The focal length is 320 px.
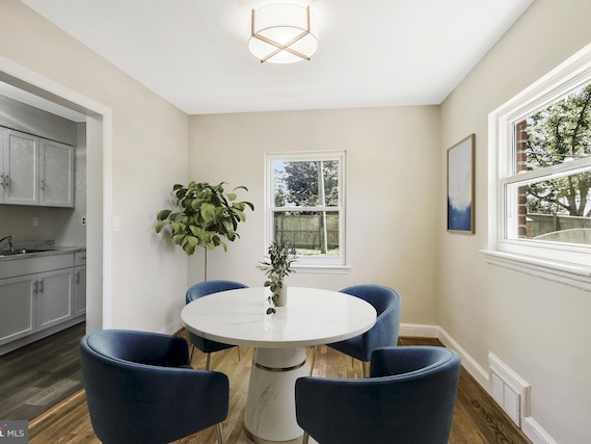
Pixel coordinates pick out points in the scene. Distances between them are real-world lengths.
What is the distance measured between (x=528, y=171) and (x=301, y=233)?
224cm

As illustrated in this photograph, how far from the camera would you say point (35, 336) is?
3.16 m

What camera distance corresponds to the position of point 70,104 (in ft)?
7.06

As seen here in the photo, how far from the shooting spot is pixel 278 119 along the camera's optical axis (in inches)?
143

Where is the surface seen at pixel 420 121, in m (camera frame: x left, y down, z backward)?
(-1.33, -1.08, -3.42)

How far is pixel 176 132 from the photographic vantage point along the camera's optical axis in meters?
3.51

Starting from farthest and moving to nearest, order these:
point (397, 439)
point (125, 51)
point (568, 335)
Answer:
1. point (125, 51)
2. point (568, 335)
3. point (397, 439)

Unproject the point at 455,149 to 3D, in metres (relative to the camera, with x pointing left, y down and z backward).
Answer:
(-1.47, -0.67, -2.96)

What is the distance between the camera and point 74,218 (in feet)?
12.9

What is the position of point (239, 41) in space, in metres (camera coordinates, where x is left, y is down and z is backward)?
(0.39, -1.26, -2.20)

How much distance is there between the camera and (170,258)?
11.2ft

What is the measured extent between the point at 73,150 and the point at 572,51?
475 cm

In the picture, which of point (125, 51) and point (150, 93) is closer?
point (125, 51)

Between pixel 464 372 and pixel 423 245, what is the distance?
1.26m

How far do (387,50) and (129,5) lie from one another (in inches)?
67.5

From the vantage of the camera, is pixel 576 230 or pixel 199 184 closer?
pixel 576 230

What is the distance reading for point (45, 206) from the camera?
3662mm

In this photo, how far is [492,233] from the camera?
7.86 ft

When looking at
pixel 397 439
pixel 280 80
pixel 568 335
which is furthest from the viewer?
pixel 280 80

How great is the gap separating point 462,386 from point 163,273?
285 centimetres

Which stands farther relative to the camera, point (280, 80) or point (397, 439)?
point (280, 80)

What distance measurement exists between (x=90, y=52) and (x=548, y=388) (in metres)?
3.57

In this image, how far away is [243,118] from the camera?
368cm
